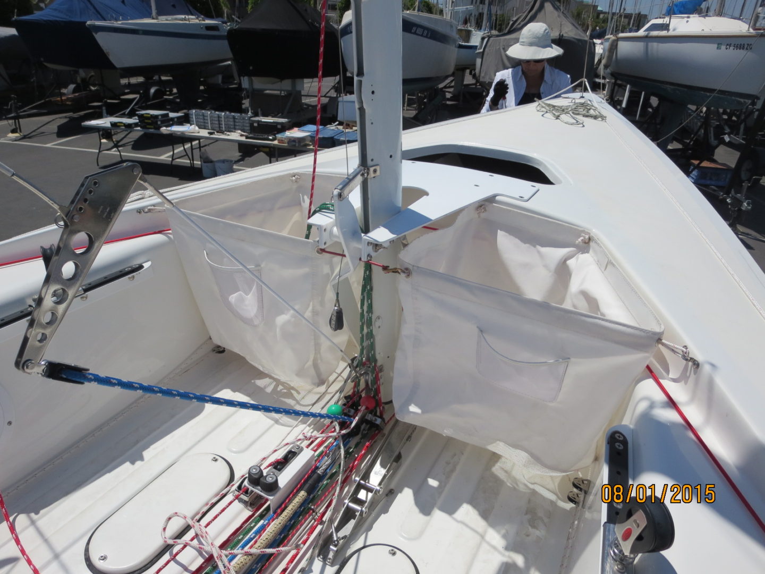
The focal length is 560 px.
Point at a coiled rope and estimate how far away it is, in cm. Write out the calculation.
Location: (571, 111)
Endpoints: (536, 108), (605, 115)
Span in pixels = √((605 - 536)² + (115 - 108)²) = 69 px
True span ≈ 35.0 cm
Distance from the camera = focal length · true span / span in pixels = 560 · 35.0 / 69 = 284.1 cm
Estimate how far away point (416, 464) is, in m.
1.708
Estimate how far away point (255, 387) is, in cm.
197.1
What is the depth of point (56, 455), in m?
1.677
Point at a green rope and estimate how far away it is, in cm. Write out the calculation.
Location: (366, 319)
Endpoints: (366, 263), (370, 364)
Span in pixels = √((370 - 366)² + (364 - 263)²) = 101 px
True span ≈ 29.0 cm
Distance from the camera = focal length · true span / span in pixels = 560 · 29.0 / 101 = 160.8 cm
